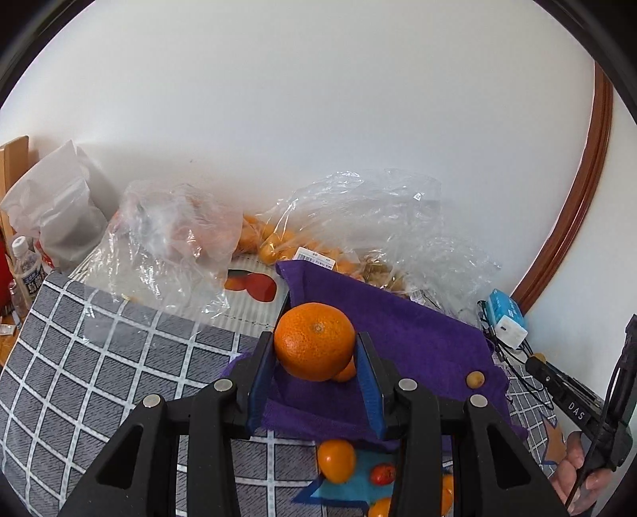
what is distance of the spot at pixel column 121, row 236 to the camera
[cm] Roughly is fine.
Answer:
Approximately 21 cm.
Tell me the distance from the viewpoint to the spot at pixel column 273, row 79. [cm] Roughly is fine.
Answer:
Approximately 28 cm.
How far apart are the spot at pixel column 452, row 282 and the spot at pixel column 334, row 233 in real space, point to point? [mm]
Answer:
Approximately 255 mm.
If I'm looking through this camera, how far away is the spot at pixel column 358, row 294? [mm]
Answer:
Approximately 330 mm.
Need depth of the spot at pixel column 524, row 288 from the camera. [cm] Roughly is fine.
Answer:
Approximately 52 cm.
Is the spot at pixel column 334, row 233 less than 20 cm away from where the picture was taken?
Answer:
No.
